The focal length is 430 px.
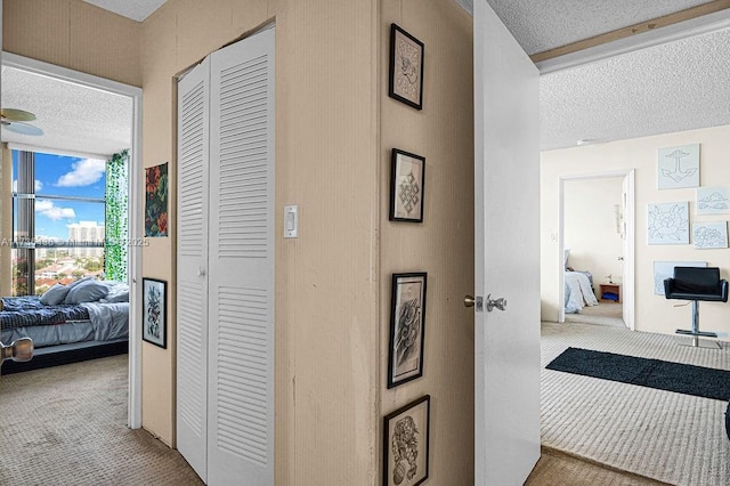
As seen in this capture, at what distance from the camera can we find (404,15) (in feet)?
4.98

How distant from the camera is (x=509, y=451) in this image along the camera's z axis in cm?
179

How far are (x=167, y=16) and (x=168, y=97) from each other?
462mm

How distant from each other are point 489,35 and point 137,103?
2133mm

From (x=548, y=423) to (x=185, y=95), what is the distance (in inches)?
112

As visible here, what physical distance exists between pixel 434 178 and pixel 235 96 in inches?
37.4

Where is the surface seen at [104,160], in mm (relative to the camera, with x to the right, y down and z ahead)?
(-4016, -1274, 6676)

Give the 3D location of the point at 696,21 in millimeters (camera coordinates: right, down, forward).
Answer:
(1434, -960, 1875)

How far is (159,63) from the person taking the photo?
2.50 m

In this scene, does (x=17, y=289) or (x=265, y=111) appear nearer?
(x=265, y=111)

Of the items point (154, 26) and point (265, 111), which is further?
point (154, 26)

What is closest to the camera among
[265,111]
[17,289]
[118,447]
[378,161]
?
[378,161]

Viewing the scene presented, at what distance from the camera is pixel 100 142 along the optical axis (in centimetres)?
581

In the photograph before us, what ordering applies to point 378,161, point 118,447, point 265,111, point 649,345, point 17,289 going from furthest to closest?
point 17,289 > point 649,345 > point 118,447 > point 265,111 > point 378,161

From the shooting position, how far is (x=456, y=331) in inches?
73.3

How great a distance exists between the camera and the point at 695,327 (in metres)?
4.65

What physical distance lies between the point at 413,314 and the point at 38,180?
6857 mm

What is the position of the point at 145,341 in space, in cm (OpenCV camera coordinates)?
(-133, 60, 262)

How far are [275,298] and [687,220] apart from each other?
5.22 metres

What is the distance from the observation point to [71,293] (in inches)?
181

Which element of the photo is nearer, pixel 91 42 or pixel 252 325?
pixel 252 325

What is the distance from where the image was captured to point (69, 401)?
314 cm

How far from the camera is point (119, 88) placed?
2574mm
